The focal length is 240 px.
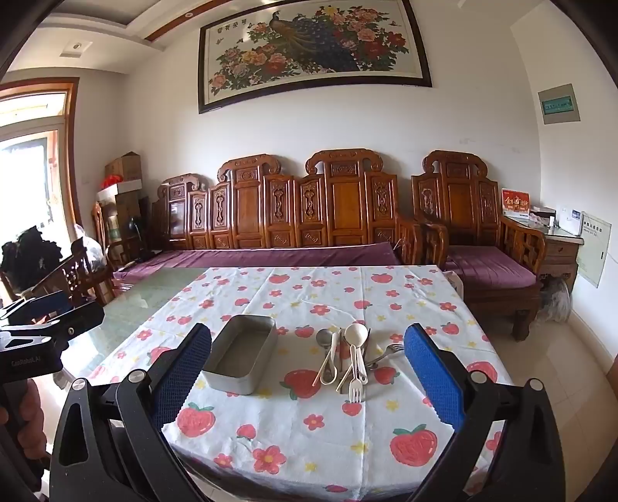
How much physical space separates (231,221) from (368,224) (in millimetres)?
993

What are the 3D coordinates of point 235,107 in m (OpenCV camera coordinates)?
(-0.563, -1.191, 1.507)

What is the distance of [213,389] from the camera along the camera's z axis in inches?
16.32

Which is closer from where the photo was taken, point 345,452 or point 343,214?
point 345,452

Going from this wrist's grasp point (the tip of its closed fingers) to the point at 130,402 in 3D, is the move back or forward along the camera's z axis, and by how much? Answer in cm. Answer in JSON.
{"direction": "back", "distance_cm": 8.0}

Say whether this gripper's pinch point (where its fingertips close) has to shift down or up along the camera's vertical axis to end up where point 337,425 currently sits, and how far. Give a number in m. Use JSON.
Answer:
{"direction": "down", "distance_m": 0.241}

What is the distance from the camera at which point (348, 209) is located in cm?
153.3

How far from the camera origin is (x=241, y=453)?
0.914 feet

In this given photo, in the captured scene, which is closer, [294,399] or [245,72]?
[294,399]

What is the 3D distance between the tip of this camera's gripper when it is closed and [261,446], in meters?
0.321

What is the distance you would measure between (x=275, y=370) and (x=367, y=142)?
1.506m

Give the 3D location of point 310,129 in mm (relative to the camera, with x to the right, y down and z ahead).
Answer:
(22, -914, 1488)

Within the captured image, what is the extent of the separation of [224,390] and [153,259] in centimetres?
168.2

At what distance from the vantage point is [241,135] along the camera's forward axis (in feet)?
5.203

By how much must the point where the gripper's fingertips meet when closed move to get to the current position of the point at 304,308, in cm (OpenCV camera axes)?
(-0.9, 10.5, 56.1)

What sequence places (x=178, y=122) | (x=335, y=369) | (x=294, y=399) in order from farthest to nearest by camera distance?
(x=178, y=122) > (x=335, y=369) > (x=294, y=399)

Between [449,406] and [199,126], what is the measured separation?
7.077ft

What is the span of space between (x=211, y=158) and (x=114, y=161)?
1115 millimetres

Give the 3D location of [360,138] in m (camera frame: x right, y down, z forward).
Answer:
(0.364, -0.831, 1.445)

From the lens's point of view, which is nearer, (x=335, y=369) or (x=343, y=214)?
(x=335, y=369)

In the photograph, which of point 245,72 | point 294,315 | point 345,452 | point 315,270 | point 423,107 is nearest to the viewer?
point 345,452

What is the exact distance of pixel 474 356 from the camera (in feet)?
1.343

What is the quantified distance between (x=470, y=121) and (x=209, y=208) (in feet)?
6.960

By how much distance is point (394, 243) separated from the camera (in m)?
1.486

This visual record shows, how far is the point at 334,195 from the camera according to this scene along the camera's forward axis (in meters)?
1.540

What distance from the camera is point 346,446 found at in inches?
11.30

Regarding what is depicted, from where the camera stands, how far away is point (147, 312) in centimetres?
70.7
